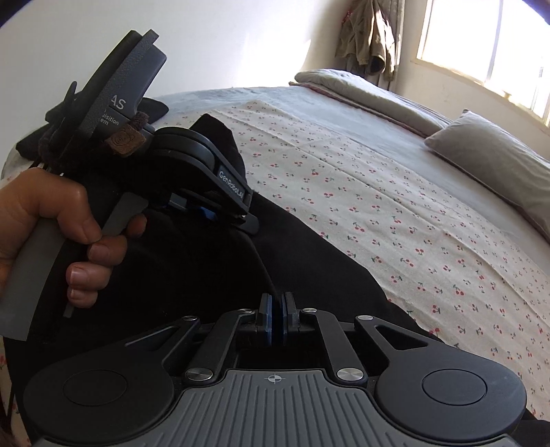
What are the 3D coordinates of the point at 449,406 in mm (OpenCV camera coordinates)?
(39, 38, 38)

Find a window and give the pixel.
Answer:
(481, 38)

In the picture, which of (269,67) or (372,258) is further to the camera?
(269,67)

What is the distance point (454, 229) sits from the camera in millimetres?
352

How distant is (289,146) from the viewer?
1.562ft

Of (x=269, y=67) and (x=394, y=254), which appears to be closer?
(x=394, y=254)

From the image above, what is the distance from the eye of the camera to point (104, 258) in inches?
5.04

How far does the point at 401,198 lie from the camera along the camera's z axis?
0.392 m

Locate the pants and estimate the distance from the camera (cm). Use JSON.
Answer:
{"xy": [206, 275], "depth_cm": 17.8}

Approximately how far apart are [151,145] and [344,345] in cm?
12.5

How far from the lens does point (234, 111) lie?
612 millimetres

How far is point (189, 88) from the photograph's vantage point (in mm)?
1271

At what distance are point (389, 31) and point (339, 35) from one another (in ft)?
1.570

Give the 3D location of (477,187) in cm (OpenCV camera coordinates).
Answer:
(56.3, -14.1, 54.5)

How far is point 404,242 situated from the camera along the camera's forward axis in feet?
0.997

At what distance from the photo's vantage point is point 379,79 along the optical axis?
73.67 inches

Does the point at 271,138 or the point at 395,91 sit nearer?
the point at 271,138

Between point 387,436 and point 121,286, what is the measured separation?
0.181 meters

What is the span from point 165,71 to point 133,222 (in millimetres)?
1400

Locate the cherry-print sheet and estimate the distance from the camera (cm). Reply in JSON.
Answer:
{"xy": [395, 206], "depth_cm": 36.9}
